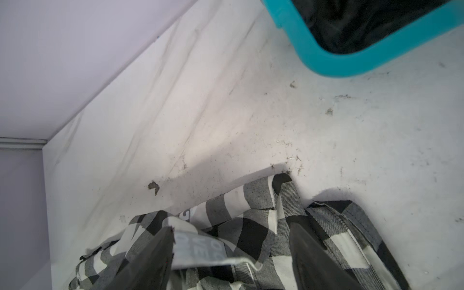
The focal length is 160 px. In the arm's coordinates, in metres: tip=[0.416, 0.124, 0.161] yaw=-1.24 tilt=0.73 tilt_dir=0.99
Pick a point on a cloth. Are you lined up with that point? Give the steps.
Cloth: at (231, 251)
Spot straight below the gripper: (276, 192)
Gap right in the image ≈ -0.058 m
Gap up in the image ≈ -0.073 m
Image right, in the arm's axes = (cos(yaw), sin(yaw)) = (cos(-1.24), sin(-1.24)) = (0.325, -0.946)
Image up, in the arm's axes = (-sin(yaw), cos(yaw)) = (0.946, 0.325)
Move = gap right * image right + gap up * image up = -0.058 * (0.325, -0.946) + (-0.073) * (0.946, 0.325) = (-0.088, 0.031) m
Goal = tip + move = (0.416, 0.124) + (-0.088, 0.031) = (0.328, 0.155) m
Length of the move = sqrt((-0.088)^2 + 0.031^2) = 0.093 m
Lined up (within 0.02 m)? 0.093 >= 0.02, so no
